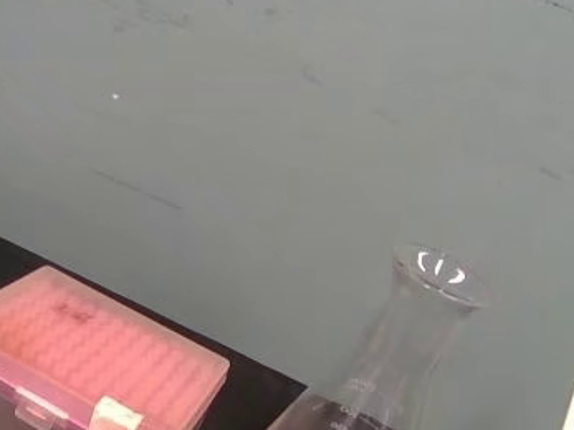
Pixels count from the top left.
distance from camera to the spot at (162, 253) (millimeters): 714
camera range to the spot at (187, 187) (millimeters): 687
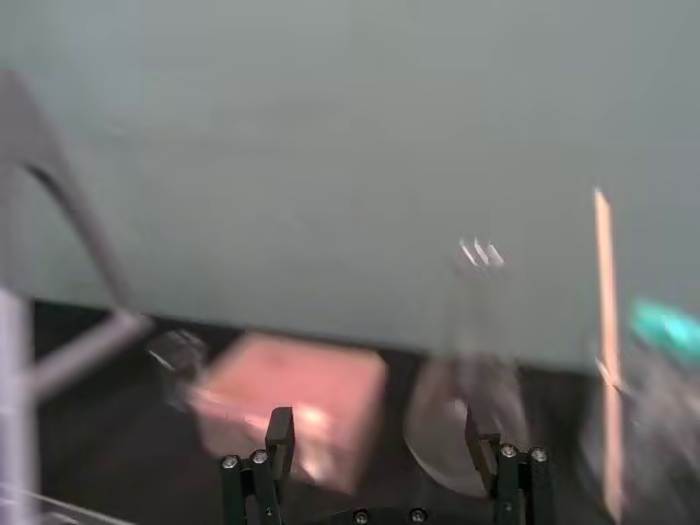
distance from camera to the spot at (7, 147) (millimeters): 325
camera range to the spot at (339, 421) (millimeters): 266
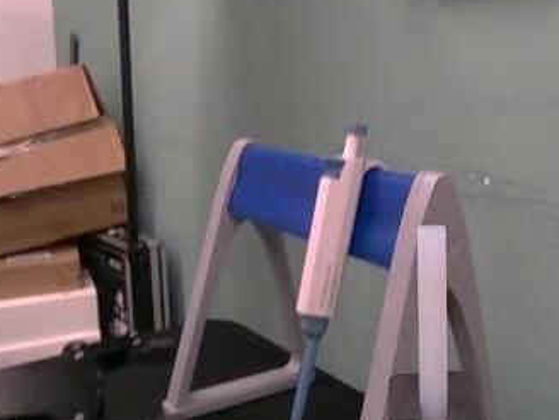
distance from camera to the spot at (7, 127) (millimeters): 1816
camera range to the spot at (94, 166) (millimeters): 1857
